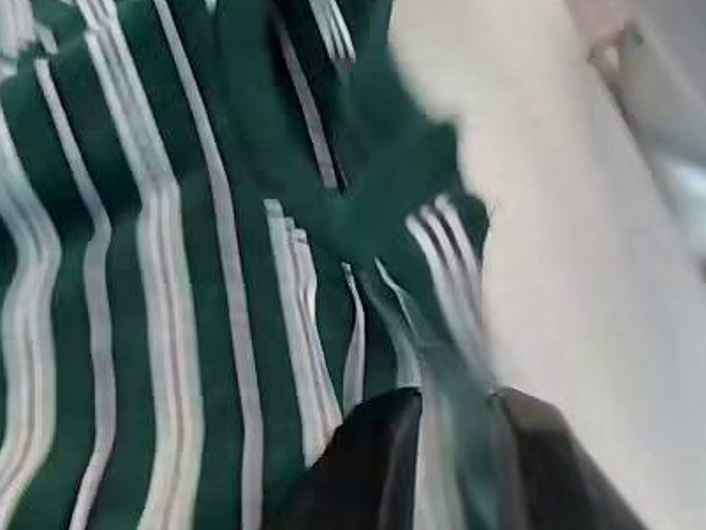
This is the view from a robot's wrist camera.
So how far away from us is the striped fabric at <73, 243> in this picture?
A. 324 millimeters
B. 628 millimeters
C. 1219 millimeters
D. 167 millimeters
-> D
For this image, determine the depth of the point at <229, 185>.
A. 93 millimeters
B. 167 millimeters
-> B
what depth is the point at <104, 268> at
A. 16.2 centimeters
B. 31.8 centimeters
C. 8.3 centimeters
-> A
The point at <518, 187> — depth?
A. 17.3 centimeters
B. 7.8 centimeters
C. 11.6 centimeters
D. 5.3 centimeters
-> A
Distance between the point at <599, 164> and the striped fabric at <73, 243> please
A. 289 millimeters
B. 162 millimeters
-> B
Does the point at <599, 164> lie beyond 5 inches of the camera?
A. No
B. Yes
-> B
